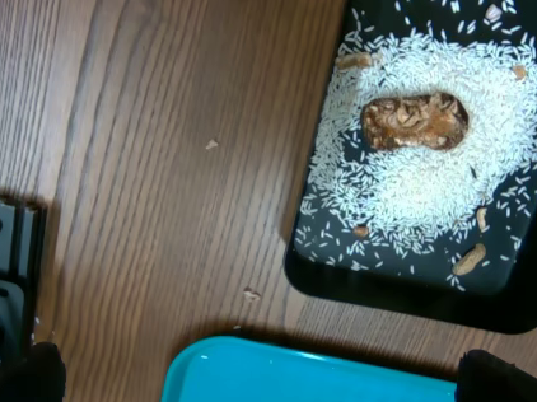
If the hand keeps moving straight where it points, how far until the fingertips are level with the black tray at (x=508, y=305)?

The approach-axis offset between the TCP and the black tray is 177 mm.

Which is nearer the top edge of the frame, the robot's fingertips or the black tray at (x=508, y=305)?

The black tray at (x=508, y=305) is nearer the top of the frame than the robot's fingertips.

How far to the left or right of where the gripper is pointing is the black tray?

The lateral offset of the black tray from the gripper fingertips is 184 mm right.

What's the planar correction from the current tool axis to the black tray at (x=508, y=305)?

To line the gripper up with the black tray at (x=508, y=305) in its own frame, it should move 184 mm right and 120 mm down.

